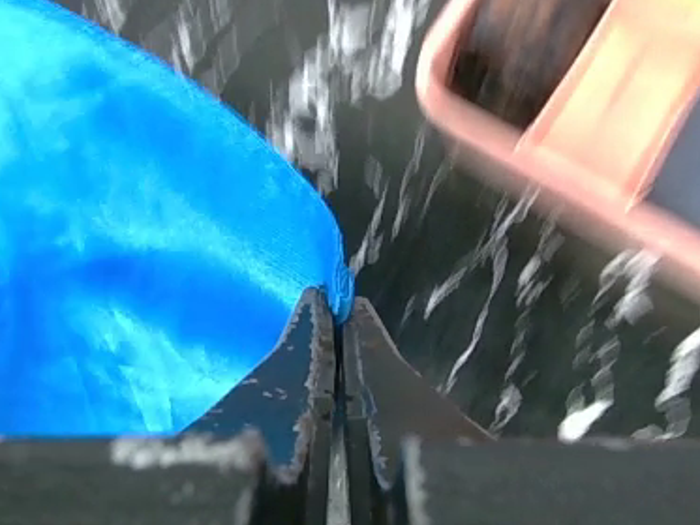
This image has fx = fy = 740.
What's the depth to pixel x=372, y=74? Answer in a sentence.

From the viewpoint of this photo, pixel x=372, y=74 is 449 millimetres away.

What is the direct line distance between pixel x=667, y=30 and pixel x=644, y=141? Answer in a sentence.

The distance of pixel x=667, y=30 from pixel x=644, y=141 is about 57 millimetres.

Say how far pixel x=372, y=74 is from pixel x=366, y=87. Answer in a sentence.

Measured in 3D, the distance from pixel x=372, y=74 to pixel x=366, y=87 is 9 millimetres.

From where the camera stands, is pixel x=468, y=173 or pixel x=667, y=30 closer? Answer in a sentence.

Of pixel x=667, y=30 and pixel x=468, y=173, the one nearer the lens is pixel x=667, y=30.

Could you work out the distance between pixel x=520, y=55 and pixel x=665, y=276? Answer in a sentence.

The distance separating pixel x=520, y=55 and pixel x=665, y=276 is roughly 147 millimetres.

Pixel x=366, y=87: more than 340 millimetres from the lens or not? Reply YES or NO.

YES

